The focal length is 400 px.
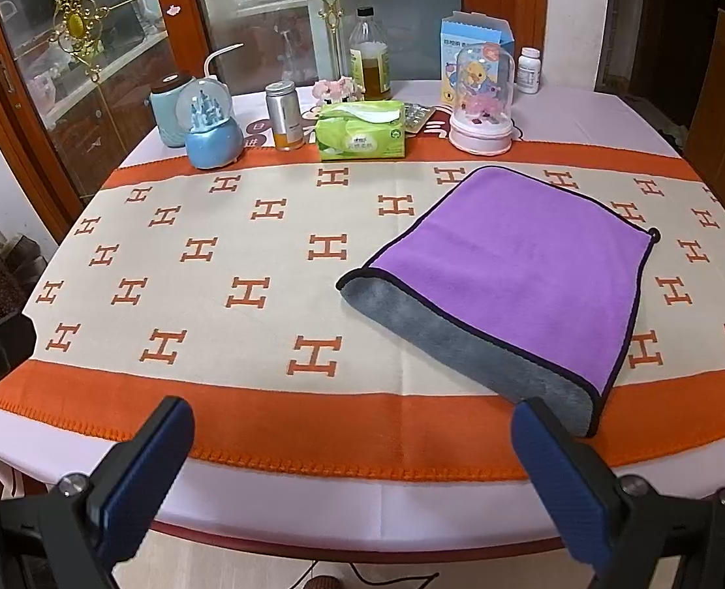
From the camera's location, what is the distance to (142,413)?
34.9cm

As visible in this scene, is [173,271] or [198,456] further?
[173,271]

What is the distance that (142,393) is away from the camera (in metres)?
0.36

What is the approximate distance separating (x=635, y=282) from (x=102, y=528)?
513 mm

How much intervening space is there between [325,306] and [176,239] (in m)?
0.26

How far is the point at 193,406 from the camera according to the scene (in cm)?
35.5

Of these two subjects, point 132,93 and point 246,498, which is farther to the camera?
point 132,93

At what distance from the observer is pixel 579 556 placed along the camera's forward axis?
0.07 metres

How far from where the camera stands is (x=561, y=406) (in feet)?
1.02

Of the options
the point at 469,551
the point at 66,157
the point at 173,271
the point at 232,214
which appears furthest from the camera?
the point at 66,157

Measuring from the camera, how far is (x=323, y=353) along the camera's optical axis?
1.265 ft

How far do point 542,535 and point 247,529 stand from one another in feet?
0.80

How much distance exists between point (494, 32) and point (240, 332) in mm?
628

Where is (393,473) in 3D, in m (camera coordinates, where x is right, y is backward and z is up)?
(0.026, -0.305, -0.148)

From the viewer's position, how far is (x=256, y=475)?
31.1 centimetres

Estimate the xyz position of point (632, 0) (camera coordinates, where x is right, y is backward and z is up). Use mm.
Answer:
(2190, -1972, 2324)

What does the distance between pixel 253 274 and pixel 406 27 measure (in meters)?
0.71

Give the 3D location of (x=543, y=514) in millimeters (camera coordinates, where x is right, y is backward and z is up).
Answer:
(149, -268, -181)

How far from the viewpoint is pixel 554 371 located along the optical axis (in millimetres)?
330

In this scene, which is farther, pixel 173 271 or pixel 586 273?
pixel 173 271

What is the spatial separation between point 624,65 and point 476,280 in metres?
3.51

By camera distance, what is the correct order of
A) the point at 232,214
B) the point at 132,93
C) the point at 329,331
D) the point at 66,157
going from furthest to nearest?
the point at 66,157
the point at 132,93
the point at 232,214
the point at 329,331

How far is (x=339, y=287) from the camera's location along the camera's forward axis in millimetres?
416
